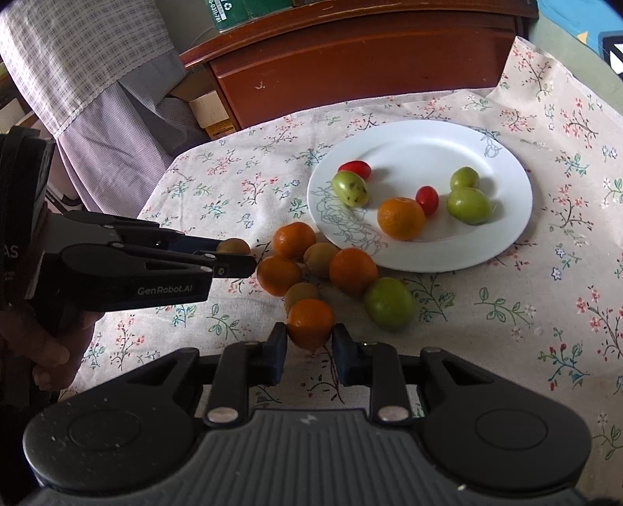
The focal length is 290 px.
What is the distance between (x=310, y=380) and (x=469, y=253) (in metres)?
0.136

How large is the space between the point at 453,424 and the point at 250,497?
0.043m

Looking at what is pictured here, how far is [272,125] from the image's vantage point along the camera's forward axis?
0.399 meters

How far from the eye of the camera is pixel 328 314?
143 mm

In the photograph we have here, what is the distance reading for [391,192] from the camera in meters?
0.246

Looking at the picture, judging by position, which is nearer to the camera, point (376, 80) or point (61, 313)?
point (61, 313)

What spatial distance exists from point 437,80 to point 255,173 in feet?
0.919

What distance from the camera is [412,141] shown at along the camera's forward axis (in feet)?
0.920

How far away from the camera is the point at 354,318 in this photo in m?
0.188

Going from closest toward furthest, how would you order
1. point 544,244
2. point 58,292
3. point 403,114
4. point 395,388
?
point 395,388 → point 58,292 → point 544,244 → point 403,114

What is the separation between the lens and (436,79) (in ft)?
1.008

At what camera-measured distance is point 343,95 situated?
35.8 centimetres

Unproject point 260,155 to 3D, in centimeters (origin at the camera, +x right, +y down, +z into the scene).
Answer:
(-6.3, -14.2, 36.4)

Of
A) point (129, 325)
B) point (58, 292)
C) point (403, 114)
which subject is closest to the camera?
point (58, 292)

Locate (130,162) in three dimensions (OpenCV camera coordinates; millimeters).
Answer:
(-395, -221, 534)

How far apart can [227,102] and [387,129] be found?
25.9 centimetres

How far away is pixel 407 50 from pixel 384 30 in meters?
0.042

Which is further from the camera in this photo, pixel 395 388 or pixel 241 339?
pixel 241 339

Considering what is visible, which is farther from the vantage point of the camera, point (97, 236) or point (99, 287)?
point (97, 236)

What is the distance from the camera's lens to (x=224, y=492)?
0.035 metres

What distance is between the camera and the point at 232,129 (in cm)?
57.5

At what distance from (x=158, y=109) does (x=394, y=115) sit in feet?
1.539

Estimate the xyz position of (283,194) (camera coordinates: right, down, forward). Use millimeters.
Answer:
(-25, -70, 294)
